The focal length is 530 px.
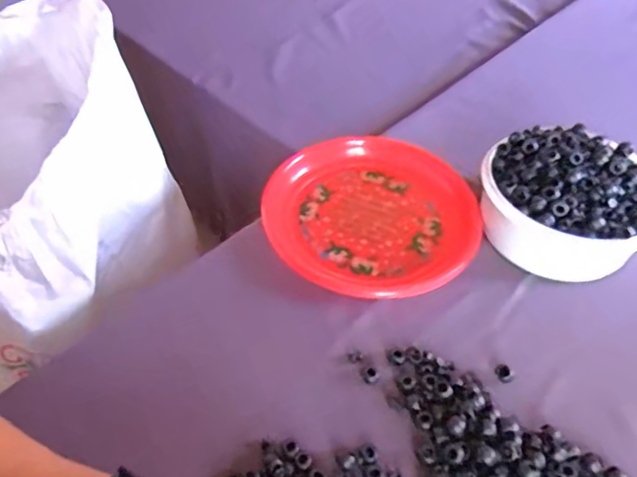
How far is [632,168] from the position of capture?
0.546 metres

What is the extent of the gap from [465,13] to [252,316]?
74.0 cm

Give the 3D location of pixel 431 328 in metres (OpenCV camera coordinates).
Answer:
(0.103, 0.082, 0.514)

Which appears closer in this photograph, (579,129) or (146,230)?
(579,129)

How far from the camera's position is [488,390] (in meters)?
0.486

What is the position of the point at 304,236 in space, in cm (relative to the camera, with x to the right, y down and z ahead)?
(-1.7, -0.3, 59.2)

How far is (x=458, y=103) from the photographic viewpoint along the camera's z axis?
763 millimetres

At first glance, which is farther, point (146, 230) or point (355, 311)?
point (146, 230)

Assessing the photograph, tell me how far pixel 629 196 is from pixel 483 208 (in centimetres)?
13.3

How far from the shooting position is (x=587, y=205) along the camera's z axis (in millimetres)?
517

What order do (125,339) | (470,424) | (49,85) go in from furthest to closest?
1. (49,85)
2. (125,339)
3. (470,424)

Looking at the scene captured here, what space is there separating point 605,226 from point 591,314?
90 mm

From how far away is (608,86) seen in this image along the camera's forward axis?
774 mm

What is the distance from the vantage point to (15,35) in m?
0.556

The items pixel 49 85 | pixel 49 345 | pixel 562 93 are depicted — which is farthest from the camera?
pixel 562 93

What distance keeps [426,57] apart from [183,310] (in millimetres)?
606

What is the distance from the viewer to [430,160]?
0.637 metres

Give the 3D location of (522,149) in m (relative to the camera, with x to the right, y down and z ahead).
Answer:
(0.208, -0.093, 0.564)

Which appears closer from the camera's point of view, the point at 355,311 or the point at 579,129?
the point at 355,311

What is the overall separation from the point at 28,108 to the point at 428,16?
0.675 meters

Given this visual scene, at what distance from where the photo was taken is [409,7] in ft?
3.069

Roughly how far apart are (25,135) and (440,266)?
0.561 metres

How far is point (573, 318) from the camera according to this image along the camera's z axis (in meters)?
0.537
